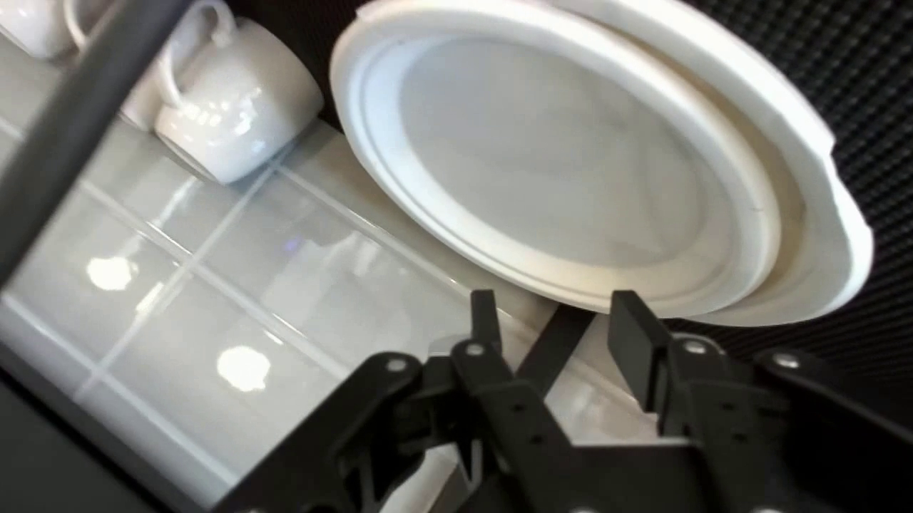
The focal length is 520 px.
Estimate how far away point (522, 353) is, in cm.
39.1
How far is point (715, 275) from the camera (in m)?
0.24
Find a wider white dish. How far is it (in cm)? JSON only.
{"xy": [831, 231], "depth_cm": 17.4}
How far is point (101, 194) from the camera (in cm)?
41.7
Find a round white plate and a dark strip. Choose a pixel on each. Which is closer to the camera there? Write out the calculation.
Round white plate: pixel (556, 157), depth: about 25.8 cm
Dark strip: pixel (553, 348), depth: about 37.9 cm
Comparison: 25.8 < 37.9
Closer: round white plate
